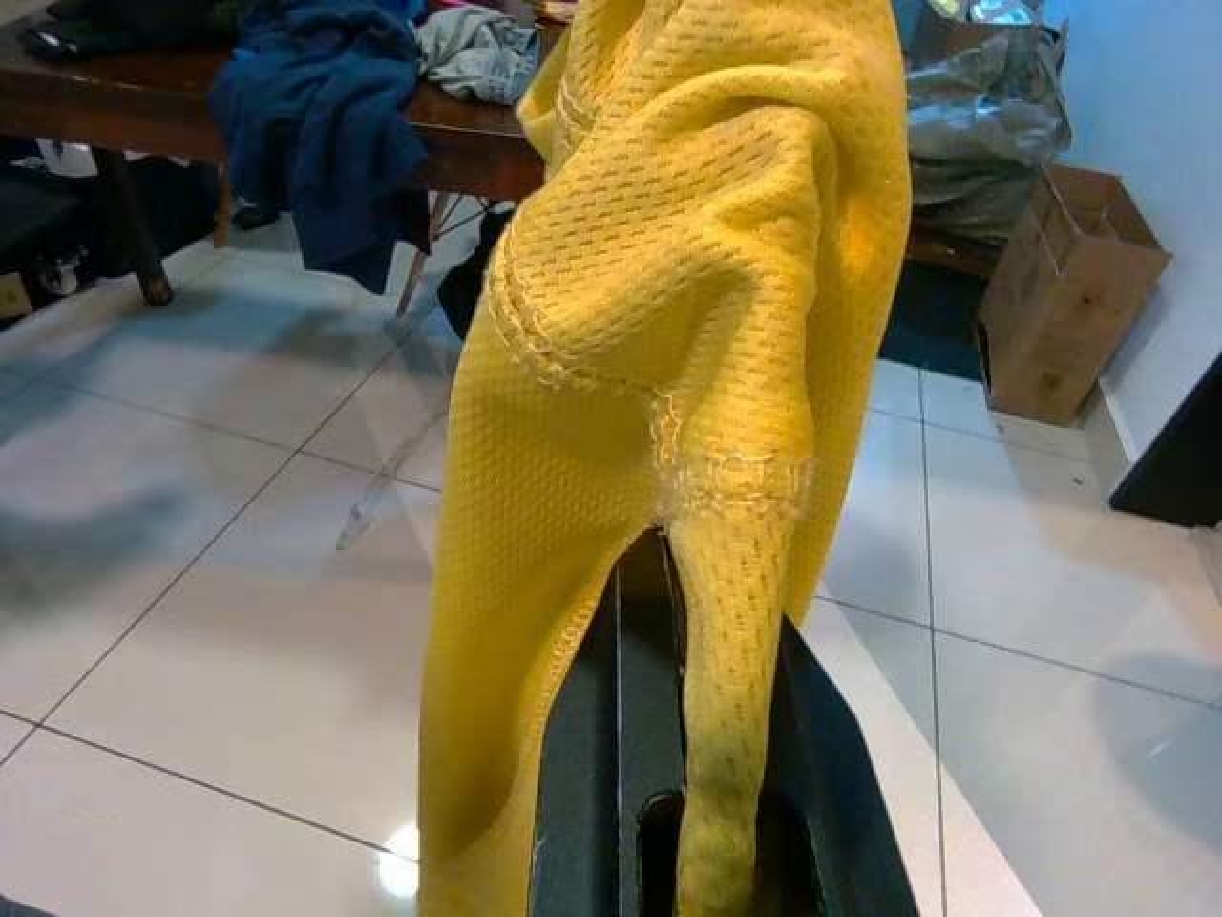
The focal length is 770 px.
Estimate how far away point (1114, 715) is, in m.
1.063
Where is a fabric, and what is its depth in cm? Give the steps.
Position in the image: (308, 100)
Endpoints: (226, 147), (421, 147)
Apparent span = 421 - 226 = 195 px
Actual span ≈ 19.6 cm
Depth = focal length × actual span / apparent span = 770 × 19.6 / 195 = 77.4 cm
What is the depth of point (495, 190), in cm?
81.5
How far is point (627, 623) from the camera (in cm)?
7.4
